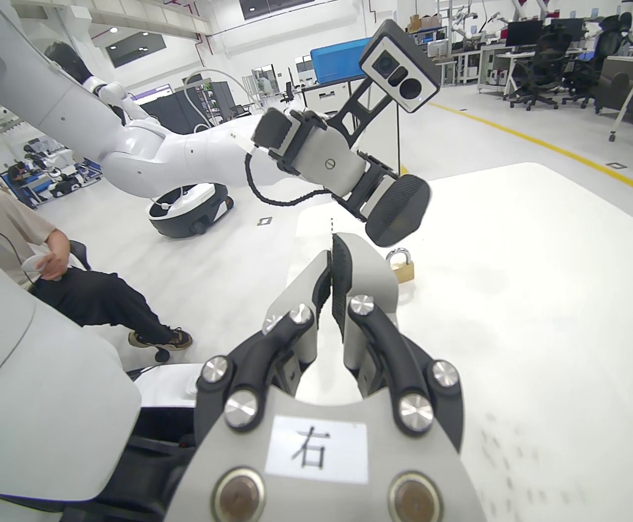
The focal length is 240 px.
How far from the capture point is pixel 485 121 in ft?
10.464

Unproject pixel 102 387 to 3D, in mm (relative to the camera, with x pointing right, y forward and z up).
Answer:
(-268, 275, -175)

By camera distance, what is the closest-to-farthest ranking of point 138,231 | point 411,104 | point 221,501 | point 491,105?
point 221,501, point 411,104, point 138,231, point 491,105

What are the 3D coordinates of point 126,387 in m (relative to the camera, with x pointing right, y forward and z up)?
(-0.266, 0.314, -0.197)

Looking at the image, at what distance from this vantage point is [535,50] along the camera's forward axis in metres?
3.113

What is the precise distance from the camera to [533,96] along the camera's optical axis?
3359 mm

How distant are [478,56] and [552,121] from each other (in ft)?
9.874

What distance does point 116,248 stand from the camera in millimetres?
2424

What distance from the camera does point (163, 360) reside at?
1.125 meters

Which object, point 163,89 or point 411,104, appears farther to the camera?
point 163,89

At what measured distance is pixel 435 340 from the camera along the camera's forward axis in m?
0.269

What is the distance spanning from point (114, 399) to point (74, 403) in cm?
5.8

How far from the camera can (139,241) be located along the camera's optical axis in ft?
8.098

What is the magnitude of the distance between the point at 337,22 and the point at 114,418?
717.5 centimetres

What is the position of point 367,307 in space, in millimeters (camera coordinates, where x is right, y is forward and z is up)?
(19, 87, -21)

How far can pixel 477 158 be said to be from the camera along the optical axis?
233.1 centimetres

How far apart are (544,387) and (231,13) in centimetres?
765.0

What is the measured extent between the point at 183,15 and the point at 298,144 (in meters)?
7.456

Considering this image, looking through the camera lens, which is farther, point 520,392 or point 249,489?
point 520,392

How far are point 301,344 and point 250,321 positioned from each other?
4.214ft

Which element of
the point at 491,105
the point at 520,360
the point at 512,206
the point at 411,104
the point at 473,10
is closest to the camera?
the point at 411,104

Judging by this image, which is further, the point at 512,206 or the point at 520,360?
the point at 512,206

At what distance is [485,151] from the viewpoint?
2451 mm
